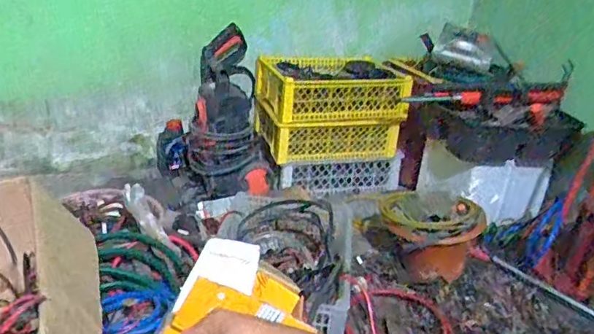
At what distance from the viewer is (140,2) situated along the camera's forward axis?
4.953 ft

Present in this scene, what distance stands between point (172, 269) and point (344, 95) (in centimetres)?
65.8

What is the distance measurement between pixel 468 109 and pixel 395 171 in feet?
0.956

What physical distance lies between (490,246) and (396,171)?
0.367 metres

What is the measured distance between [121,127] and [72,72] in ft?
0.695

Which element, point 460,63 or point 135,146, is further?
point 135,146

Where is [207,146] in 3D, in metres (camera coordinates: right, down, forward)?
(-0.261, -0.059, 1.524)

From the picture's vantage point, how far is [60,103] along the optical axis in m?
1.539

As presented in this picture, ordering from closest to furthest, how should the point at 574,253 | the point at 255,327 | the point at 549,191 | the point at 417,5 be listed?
1. the point at 255,327
2. the point at 574,253
3. the point at 549,191
4. the point at 417,5

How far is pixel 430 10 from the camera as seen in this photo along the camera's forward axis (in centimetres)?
155.5

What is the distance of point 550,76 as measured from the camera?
1293mm

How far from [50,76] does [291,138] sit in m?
0.721

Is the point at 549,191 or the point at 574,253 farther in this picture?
the point at 549,191

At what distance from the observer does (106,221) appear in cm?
132.5

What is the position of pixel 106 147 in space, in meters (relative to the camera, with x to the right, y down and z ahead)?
(-0.586, -0.060, 1.612)

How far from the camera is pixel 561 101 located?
1.257m

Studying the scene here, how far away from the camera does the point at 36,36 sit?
4.812 ft

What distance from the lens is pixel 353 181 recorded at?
5.249 feet

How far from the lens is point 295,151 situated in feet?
4.999

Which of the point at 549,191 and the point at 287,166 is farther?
the point at 287,166

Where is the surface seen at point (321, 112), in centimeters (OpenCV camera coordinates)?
(6.9, -15.3, 146.8)

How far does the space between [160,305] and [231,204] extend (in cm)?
39.8

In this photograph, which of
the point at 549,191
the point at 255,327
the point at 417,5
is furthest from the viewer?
the point at 417,5
